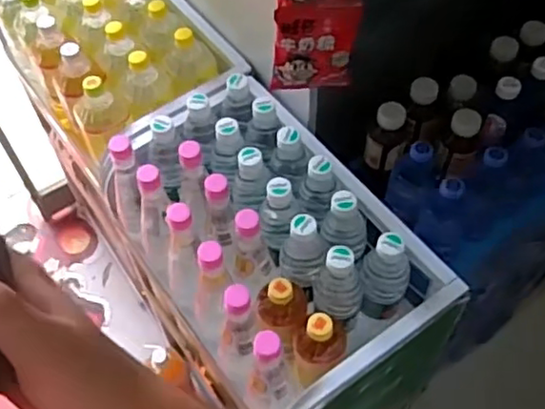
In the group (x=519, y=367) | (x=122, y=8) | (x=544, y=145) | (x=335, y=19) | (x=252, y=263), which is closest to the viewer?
(x=335, y=19)

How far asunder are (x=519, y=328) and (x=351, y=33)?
118.1 cm

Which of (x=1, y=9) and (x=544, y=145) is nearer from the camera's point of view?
(x=544, y=145)

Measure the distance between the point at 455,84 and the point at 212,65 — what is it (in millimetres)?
392

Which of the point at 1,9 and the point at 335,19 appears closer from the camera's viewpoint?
the point at 335,19

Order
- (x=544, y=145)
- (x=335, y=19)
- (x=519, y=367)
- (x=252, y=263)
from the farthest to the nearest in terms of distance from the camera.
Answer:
1. (x=519, y=367)
2. (x=544, y=145)
3. (x=252, y=263)
4. (x=335, y=19)

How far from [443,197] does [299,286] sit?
0.25m

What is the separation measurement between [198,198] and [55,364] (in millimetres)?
666

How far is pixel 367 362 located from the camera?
77.5 cm

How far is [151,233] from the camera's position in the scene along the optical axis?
0.93 meters

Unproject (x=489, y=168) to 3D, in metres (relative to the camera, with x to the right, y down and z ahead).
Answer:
(0.306, -0.051, 0.927)

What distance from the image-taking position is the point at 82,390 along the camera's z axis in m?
0.25

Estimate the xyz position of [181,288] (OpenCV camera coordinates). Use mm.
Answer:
(-133, 123, 926)

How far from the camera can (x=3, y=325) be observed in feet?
0.74

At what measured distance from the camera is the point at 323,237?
2.857 ft

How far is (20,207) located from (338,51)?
1301mm

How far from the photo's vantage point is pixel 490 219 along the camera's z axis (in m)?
1.00

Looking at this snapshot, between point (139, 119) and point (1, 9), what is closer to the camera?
point (139, 119)

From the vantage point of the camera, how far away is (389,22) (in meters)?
1.03

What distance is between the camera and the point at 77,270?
1716 mm

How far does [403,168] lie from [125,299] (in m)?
0.95

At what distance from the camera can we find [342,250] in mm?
780

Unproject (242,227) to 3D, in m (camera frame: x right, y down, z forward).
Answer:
(-0.038, 0.029, 0.804)
